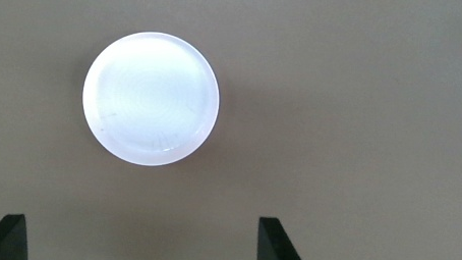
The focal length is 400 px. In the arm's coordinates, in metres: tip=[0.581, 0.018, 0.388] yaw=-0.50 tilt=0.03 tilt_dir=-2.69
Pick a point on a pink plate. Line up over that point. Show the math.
Pink plate: at (151, 97)
Spot straight below the gripper: (167, 87)
Offset right in the image ~ -0.022 m
Offset up in the image ~ -0.013 m
Image right, in the arm's axes = (cos(yaw), sin(yaw)) = (cos(-0.50), sin(-0.50)) = (0.878, -0.479)
Image up, in the arm's axes = (-sin(yaw), cos(yaw)) = (0.479, 0.878)
Move = offset right * image right + offset up * image up = -0.022 * (0.878, -0.479) + (-0.013) * (0.479, 0.878) = (-0.026, -0.001) m
Goal = tip + move = (0.581, 0.018) + (-0.026, -0.001) = (0.555, 0.017) m
Length of the move = sqrt((-0.026)**2 + (-0.001)**2) = 0.026 m
Already lined up (within 0.02 m)? 0.026 >= 0.02, so no
